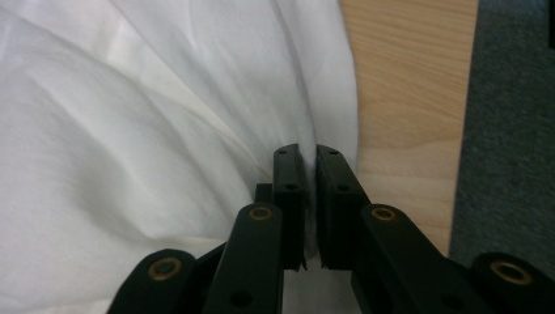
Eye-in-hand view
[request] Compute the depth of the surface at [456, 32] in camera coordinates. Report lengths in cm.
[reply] 14.7 cm
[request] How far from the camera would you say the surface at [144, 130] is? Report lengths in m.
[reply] 0.105 m
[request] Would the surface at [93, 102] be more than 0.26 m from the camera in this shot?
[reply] No
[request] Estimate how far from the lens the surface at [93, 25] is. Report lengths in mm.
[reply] 131 mm
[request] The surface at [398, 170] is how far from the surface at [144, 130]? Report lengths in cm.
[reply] 10.4 cm
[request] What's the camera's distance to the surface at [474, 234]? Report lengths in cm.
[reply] 71.3 cm
